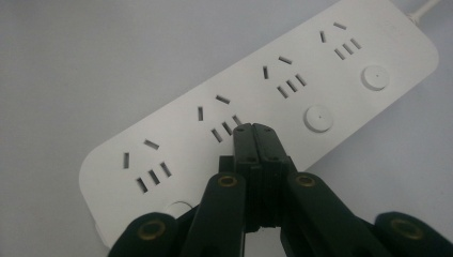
the round button @ (x=317, y=118) est. width (cm) = 1.4
the round button @ (x=317, y=118) camera range (cm) = 11.9
distance from the strip @ (x=186, y=129) to the round button @ (x=317, y=118) (cm) = 6.7
depth of the strip @ (x=186, y=129) (cm) = 11.7
